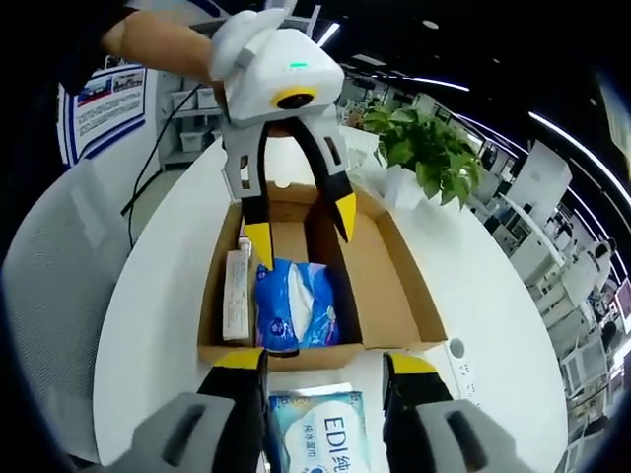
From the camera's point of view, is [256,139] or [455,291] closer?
[256,139]

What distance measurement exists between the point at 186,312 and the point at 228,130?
9.32 inches

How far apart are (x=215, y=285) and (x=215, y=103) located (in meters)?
2.289

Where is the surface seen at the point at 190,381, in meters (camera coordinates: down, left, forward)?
(0.151, 0.159, 0.175)

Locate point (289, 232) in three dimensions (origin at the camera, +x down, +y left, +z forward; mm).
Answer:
(-44, 67, 392)

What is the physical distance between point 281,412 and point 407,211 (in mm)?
601

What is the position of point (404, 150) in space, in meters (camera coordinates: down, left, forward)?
(-0.242, -0.185, 0.410)

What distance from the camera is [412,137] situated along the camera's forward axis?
42.5 centimetres

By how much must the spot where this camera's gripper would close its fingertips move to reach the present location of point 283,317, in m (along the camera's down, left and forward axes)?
(0.009, 0.053, 0.076)

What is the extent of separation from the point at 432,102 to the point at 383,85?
1.614m

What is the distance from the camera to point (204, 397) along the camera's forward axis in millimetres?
49

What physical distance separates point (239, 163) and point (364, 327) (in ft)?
0.599

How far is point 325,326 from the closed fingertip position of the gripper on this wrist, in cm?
9.3

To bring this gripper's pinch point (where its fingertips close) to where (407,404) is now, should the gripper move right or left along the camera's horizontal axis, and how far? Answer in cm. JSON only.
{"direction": "right", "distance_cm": 2.1}

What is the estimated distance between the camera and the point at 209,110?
4.893 ft

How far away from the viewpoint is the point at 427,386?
6.9 centimetres

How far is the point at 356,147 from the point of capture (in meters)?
0.980

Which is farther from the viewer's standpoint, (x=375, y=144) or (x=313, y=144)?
(x=375, y=144)

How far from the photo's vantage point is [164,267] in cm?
26.7

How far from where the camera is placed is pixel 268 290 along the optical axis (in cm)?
22.9

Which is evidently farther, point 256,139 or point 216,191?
point 216,191

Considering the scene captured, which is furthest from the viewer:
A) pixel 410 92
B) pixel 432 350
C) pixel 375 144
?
pixel 410 92

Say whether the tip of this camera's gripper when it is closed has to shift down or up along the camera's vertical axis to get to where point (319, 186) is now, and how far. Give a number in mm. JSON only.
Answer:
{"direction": "up", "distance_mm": 116}

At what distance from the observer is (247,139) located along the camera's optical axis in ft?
0.427

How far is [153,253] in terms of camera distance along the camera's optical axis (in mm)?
275

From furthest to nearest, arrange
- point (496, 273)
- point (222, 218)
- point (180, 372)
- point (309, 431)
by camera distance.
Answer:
point (496, 273)
point (222, 218)
point (180, 372)
point (309, 431)

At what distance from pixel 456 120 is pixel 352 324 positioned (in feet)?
23.396
